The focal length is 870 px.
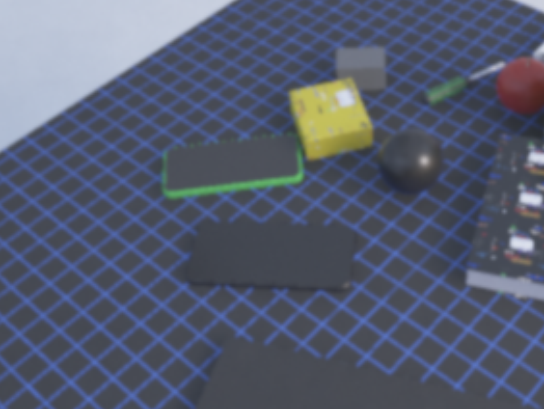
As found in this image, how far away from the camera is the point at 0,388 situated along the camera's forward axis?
773mm

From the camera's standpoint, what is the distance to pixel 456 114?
93.5 centimetres

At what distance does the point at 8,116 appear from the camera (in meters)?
2.18

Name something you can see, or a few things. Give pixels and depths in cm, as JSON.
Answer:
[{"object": "box", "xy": [330, 118], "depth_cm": 91.2}, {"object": "block", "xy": [363, 66], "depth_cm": 95.8}]

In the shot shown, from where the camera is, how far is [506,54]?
3.258 feet

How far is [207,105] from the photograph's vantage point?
3.255 ft

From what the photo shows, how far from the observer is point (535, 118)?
0.92 m

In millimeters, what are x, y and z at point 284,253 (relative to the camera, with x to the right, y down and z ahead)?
(12, 46, 823)

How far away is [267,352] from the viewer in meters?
0.75

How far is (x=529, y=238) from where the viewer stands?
0.78 m
